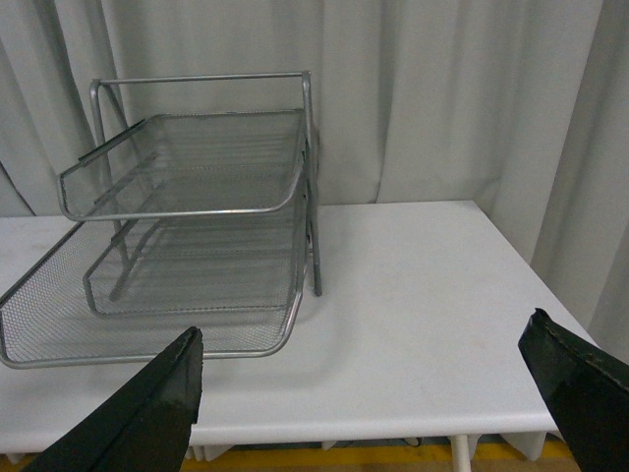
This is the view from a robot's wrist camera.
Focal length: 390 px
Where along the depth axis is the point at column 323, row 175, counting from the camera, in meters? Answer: 0.718
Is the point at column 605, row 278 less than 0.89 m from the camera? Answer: Yes.
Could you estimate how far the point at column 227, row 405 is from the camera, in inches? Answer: 15.1
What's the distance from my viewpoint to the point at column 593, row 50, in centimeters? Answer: 58.3
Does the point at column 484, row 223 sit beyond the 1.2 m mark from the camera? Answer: No.
